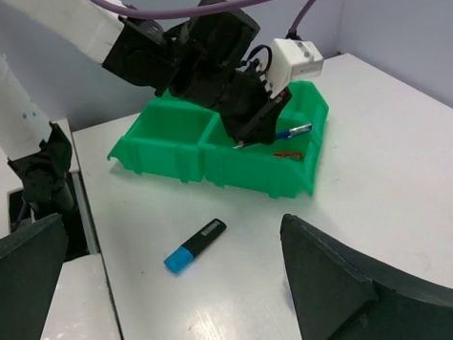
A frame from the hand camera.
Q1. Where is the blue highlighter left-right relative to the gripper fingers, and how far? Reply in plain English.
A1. From here, 1.5 cm right.

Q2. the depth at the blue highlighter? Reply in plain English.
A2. Looks like 51.1 cm.

